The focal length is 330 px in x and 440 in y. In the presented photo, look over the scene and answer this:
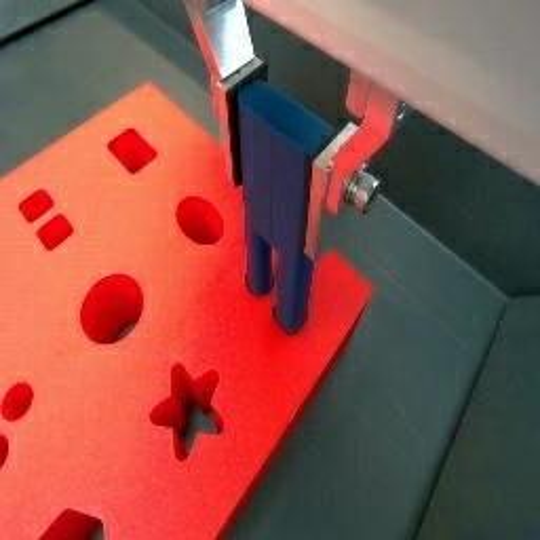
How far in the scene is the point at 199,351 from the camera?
18.2cm

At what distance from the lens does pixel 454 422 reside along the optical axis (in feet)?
0.726

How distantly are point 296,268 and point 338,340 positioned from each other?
5.8 cm

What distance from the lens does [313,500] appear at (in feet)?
0.647

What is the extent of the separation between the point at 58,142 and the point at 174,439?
0.193 meters

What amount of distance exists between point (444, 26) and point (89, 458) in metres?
0.183

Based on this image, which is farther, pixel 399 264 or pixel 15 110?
pixel 15 110

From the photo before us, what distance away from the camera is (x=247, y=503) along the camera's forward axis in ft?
0.638

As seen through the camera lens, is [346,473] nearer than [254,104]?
No

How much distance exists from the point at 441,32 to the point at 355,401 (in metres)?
0.193

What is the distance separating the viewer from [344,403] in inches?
8.77

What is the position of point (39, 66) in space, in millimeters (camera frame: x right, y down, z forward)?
(-251, -171, 364)

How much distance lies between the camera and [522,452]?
177mm

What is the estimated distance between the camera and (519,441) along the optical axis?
7.15 inches

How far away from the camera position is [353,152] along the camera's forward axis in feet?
0.338

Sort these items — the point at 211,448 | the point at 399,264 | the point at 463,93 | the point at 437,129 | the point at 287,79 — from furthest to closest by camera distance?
the point at 287,79, the point at 399,264, the point at 437,129, the point at 211,448, the point at 463,93

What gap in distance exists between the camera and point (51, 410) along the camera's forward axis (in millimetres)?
165

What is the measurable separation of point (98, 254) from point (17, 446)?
87 mm

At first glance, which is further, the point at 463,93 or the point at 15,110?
the point at 15,110

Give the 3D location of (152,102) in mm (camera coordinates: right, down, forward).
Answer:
(-92, -104, 271)

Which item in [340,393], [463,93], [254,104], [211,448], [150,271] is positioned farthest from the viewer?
[340,393]

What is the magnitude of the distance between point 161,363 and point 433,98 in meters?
0.157

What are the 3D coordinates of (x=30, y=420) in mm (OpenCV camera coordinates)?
(-116, 56, 162)
